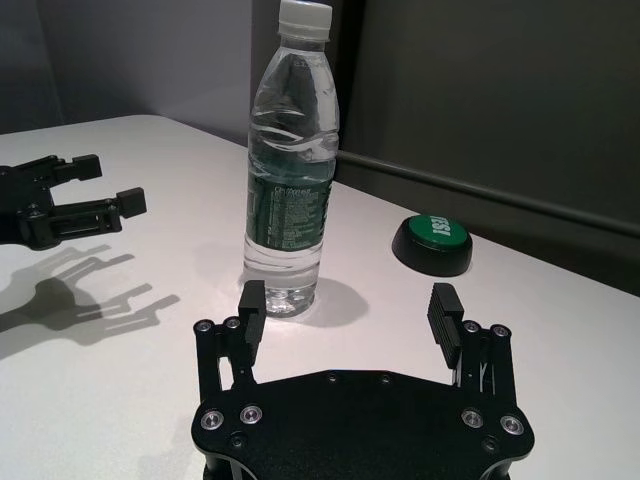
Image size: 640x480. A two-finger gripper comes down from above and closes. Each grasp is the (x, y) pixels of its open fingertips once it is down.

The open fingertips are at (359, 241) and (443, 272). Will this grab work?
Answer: No

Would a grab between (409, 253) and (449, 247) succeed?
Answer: No

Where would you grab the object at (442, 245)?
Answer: [[391, 236], [470, 271]]

